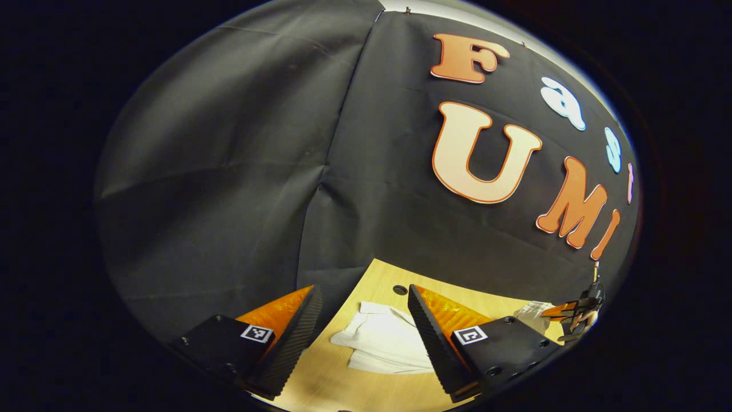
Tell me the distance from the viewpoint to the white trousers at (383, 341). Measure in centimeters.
about 31.1 centimeters
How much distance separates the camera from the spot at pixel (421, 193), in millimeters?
about 452 millimeters
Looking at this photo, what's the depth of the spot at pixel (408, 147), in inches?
about 16.7 inches
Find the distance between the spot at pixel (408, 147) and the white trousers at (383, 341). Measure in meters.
about 0.530 meters
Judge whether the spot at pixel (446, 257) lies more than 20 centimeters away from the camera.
yes
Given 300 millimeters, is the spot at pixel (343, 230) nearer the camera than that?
no
